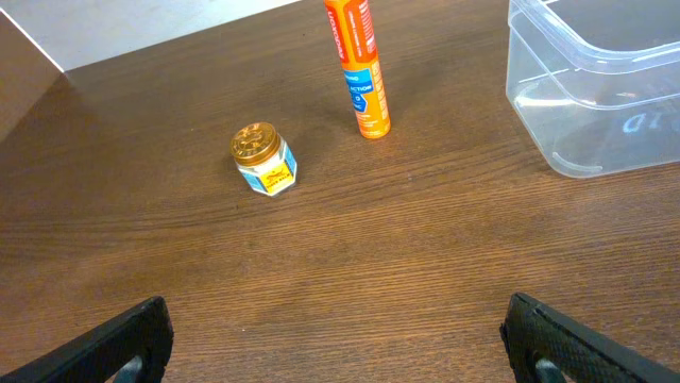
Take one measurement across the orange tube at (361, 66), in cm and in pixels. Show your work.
Actual size ≈ 2.5 cm
Edges: (345, 70), (378, 63)
Size in pixels = √((378 − 345)² + (70 − 63)²) = 34 px
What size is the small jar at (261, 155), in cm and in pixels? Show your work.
Actual size ≈ 5.9 cm
Edges: (245, 126), (282, 190)
Size in pixels = √((282 − 245)² + (190 − 126)²) = 74 px
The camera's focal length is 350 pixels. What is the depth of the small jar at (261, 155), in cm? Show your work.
Distance from the camera = focal length × actual size ÷ size in pixels = 350 × 5.9 ÷ 74 = 27.9 cm
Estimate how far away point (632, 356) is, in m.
0.06
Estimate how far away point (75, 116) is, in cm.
49.7
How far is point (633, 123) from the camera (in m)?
0.19
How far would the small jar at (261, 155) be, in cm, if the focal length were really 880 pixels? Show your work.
Distance from the camera = focal length × actual size ÷ size in pixels = 880 × 5.9 ÷ 74 = 70.2 cm
